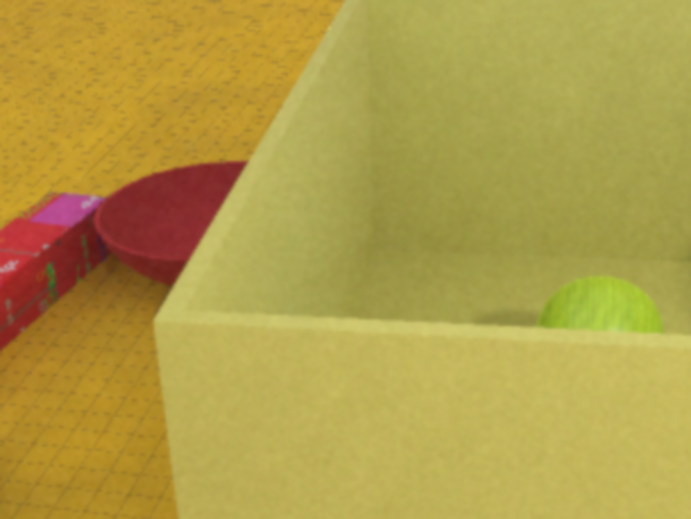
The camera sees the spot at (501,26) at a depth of 72.1 centimetres.
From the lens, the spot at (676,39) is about 70.9 centimetres away.
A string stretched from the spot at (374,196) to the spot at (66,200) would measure 19.8 centimetres.
